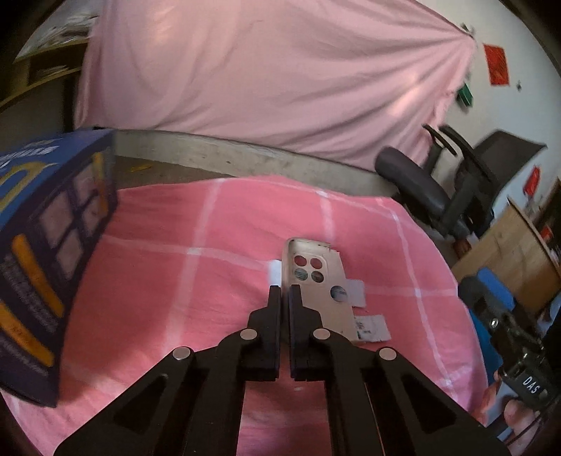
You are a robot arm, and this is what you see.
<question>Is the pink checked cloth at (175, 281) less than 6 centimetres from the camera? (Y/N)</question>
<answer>N</answer>
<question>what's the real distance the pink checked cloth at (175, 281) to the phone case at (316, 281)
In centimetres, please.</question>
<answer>The distance from the pink checked cloth at (175, 281) to the phone case at (316, 281) is 9.6 centimetres.</answer>
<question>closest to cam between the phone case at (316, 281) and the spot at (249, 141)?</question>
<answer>When the phone case at (316, 281) and the spot at (249, 141) are compared by distance to the camera, the closer is the phone case at (316, 281).</answer>
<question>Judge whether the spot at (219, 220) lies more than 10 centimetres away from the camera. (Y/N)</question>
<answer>Y</answer>
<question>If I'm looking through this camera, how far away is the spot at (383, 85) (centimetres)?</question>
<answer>The z-distance from the camera to the spot at (383, 85) is 75.5 centimetres.</answer>
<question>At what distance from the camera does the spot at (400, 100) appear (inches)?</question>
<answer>From where the picture was taken, the spot at (400, 100) is about 31.3 inches away.</answer>
